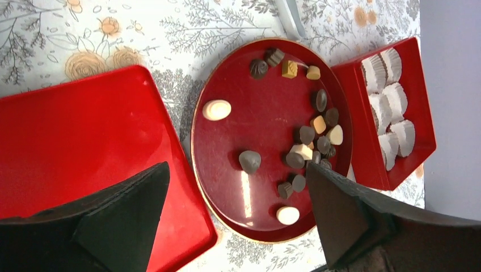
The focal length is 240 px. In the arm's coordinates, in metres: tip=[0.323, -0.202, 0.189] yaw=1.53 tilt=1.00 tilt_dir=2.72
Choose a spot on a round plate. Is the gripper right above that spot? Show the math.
Round plate: pixel (269, 101)
Spot straight below the gripper: (166, 156)
Offset right in the picture ≈ 0.153 m
Offset up in the picture ≈ 0.081 m
Picture right, in the arm's axes = (cos(yaw), sin(yaw)) = (cos(1.53), sin(1.53)) = (0.041, 0.999)
Picture up, in the arm's axes = (-sin(yaw), cos(yaw)) = (-0.999, 0.041)
Move = offset right × picture right + offset up × picture up = 0.153 × (0.041, 0.999) + 0.081 × (-0.999, 0.041) = (-0.075, 0.156) m
Target = tip + move = (0.323, -0.202) + (-0.075, 0.156) = (0.248, -0.046) m
Distance to move = √((-0.075)² + 0.156²) = 0.173 m
Lined up (within 0.02 m)? 0.173 ≥ 0.02, so no
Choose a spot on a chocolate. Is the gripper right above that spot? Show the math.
Chocolate: pixel (259, 66)
Spot straight below the gripper: (166, 156)
Offset right in the picture ≈ 0.121 m
Offset up in the picture ≈ 0.126 m
Picture right, in the arm's axes = (cos(yaw), sin(yaw)) = (cos(1.53), sin(1.53)) = (0.041, 0.999)
Picture up, in the arm's axes = (-sin(yaw), cos(yaw)) = (-0.999, 0.041)
Move = offset right × picture right + offset up × picture up = 0.121 × (0.041, 0.999) + 0.126 × (-0.999, 0.041) = (-0.121, 0.126) m
Target = tip + move = (0.323, -0.202) + (-0.121, 0.126) = (0.202, -0.076) m
Distance to move = √((-0.121)² + 0.126²) = 0.175 m
Lined up (within 0.02 m)? 0.175 ≥ 0.02, so no
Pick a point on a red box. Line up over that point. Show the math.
Red box: pixel (373, 177)
Spot straight below the gripper: (166, 156)
Offset right in the picture ≈ 0.368 m
Offset up in the picture ≈ -0.044 m
Picture right, in the arm's axes = (cos(yaw), sin(yaw)) = (cos(1.53), sin(1.53)) = (0.041, 0.999)
Picture up, in the arm's axes = (-sin(yaw), cos(yaw)) = (-0.999, 0.041)
Move = offset right × picture right + offset up × picture up = 0.368 × (0.041, 0.999) + (-0.044) × (-0.999, 0.041) = (0.059, 0.366) m
Target = tip + move = (0.323, -0.202) + (0.059, 0.366) = (0.382, 0.164) m
Distance to move = √(0.059² + 0.366²) = 0.371 m
Already lined up (within 0.02 m)? 0.371 ≥ 0.02, so no
